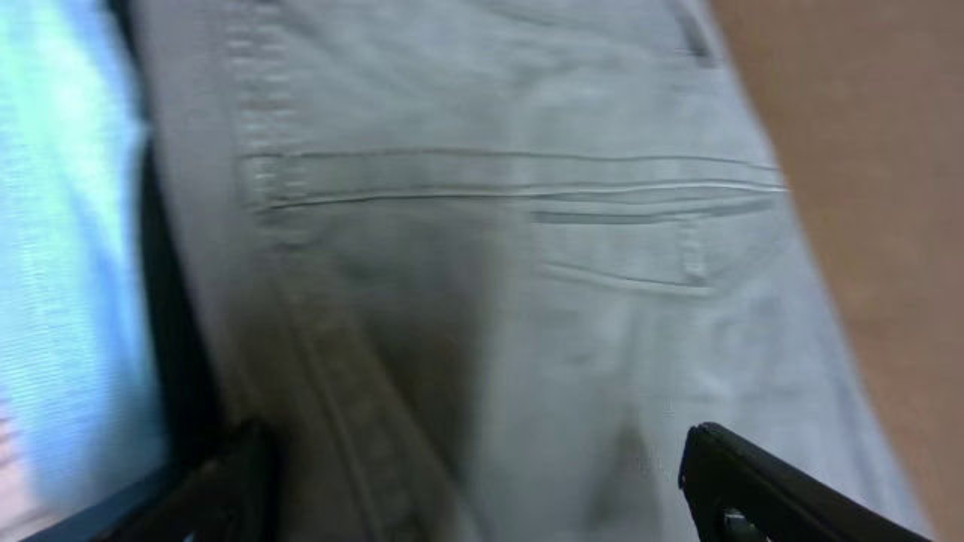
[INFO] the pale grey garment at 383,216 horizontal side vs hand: left
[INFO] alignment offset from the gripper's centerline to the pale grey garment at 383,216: left by 2.2 cm, up by 3.6 cm
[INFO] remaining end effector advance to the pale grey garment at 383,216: 3.4 cm
